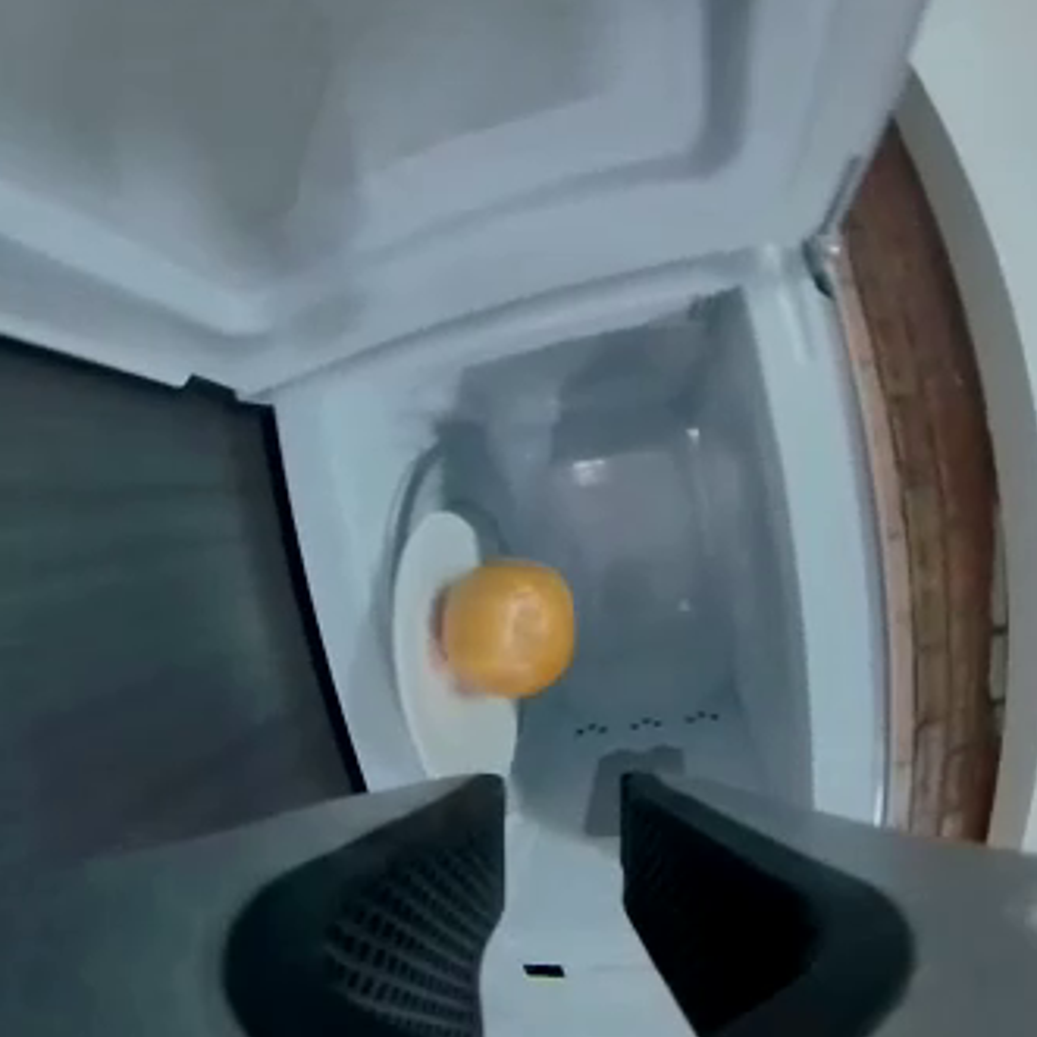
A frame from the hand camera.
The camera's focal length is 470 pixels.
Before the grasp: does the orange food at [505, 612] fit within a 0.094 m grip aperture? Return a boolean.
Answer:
True
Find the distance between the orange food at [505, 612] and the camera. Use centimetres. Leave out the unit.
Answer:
21
